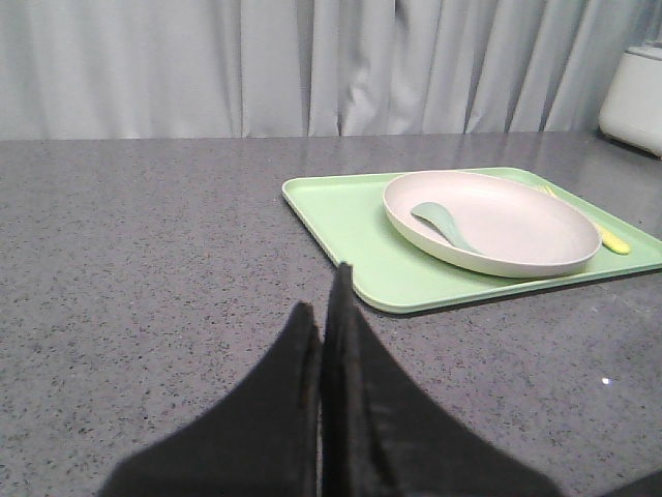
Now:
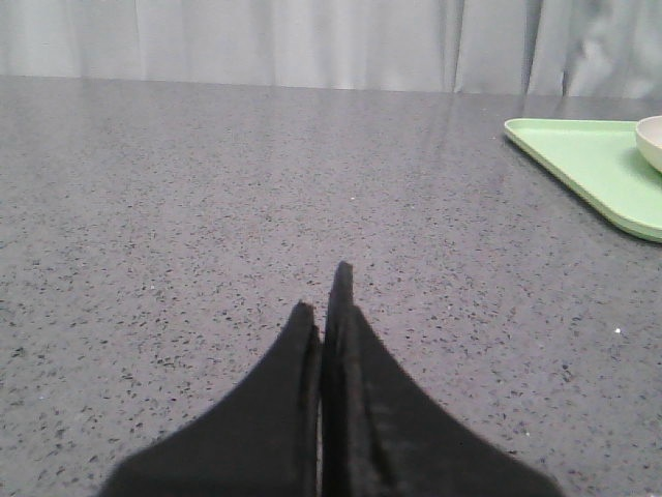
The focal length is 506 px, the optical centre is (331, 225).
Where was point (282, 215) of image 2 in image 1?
[54, 340]
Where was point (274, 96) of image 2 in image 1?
[47, 155]
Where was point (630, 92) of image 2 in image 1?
[392, 130]
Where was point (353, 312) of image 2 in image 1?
on the gripper
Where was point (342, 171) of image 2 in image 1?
[123, 263]
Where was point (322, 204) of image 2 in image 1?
[98, 316]
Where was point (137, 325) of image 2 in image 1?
out of view
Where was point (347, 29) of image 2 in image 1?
[124, 79]
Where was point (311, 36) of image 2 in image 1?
[85, 87]
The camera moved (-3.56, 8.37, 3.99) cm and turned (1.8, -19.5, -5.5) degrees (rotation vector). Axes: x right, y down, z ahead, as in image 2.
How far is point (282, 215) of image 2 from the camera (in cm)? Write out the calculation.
In image 1: (54, 340)
Lens distortion: small
Corrected for the turn = (54, 340) rotated by (-1.8, 19.5, 5.5) degrees = (239, 326)
Shift in y = 326 − 215 = 111 px
Pixels from centre = 326 − 225 = 101 px
Depth = (focal length × move down − pixels from centre × move ahead) / shift = (506 × 8.37 − 101 × 3.99) / 111 = (4235.22 − 402.99) / 111 = 3832.23 / 111 = 34.5 cm
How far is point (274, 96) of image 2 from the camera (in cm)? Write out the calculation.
In image 1: (47, 155)
Lens distortion: small
Corrected for the turn = (47, 155) rotated by (-1.8, 19.5, 5.5) degrees = (250, 162)
Shift in y = 162 − 96 = 66 px
Pixels from centre = 162 − 225 = -63 px
Depth = (focal length × move down − pixels from centre × move ahead) / shift = (506 × 8.37 − (-63) × 3.99) / 66 = (4235.22 − (-251.37)) / 66 = 4486.59 / 66 = 68.0 cm
